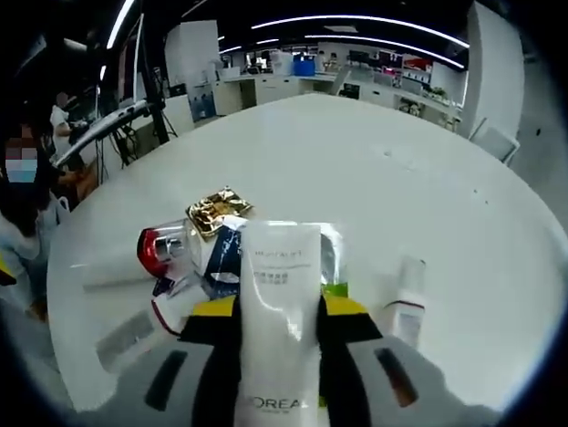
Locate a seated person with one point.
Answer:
(22, 187)

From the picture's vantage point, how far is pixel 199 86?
3.040m

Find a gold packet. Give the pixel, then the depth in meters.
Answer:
(217, 203), 0.215 meters

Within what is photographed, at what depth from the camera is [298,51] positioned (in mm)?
3740

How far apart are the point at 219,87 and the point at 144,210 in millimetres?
3564

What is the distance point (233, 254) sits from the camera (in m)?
0.160

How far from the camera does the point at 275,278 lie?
11.1 cm

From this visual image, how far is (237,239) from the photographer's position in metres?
0.171

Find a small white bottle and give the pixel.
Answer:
(408,304)

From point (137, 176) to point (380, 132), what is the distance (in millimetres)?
550

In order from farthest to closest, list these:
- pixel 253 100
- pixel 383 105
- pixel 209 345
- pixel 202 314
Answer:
1. pixel 253 100
2. pixel 383 105
3. pixel 202 314
4. pixel 209 345

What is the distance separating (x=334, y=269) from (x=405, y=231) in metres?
0.096

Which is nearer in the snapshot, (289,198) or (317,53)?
(289,198)

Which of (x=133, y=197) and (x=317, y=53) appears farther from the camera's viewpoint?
(x=317, y=53)

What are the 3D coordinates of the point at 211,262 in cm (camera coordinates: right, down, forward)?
(-6.3, 4.3, 15.5)

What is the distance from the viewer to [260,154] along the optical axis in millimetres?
305

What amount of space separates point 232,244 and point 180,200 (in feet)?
0.388

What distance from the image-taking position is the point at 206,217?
0.655 feet

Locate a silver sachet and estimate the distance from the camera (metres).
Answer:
(330, 246), 0.164 metres

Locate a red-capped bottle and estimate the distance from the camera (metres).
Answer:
(160, 251), 0.131 metres

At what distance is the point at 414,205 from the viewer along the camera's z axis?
202 mm

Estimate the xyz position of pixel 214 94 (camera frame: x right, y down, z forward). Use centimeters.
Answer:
(-126.0, -218.1, 284.9)
